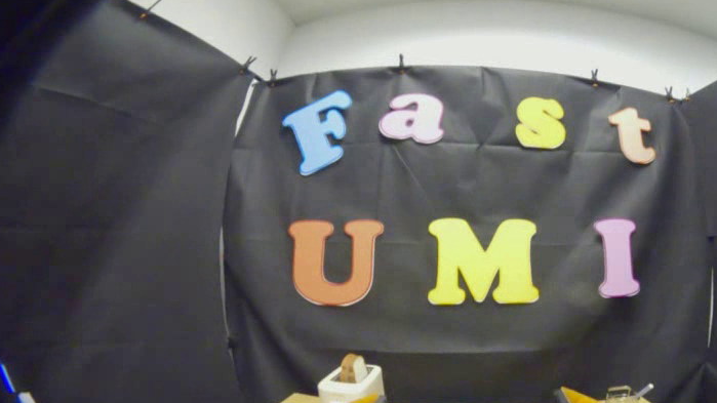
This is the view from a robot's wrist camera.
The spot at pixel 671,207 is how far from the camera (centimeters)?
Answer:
84.4 centimeters
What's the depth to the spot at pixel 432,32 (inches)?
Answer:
58.7 inches
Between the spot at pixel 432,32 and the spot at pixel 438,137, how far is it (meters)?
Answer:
0.816 meters
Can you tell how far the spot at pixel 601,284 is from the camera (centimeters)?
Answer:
82.6 centimeters
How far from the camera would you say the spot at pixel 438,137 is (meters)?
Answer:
1.153 meters
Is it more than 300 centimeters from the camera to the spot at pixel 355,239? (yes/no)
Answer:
No
